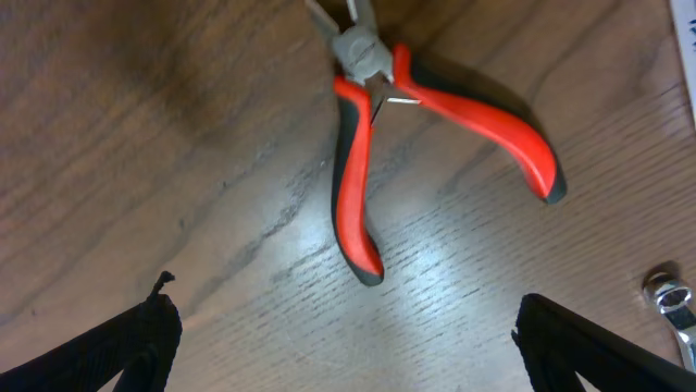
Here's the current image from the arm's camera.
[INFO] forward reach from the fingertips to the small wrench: 5 cm
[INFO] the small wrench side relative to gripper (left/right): right
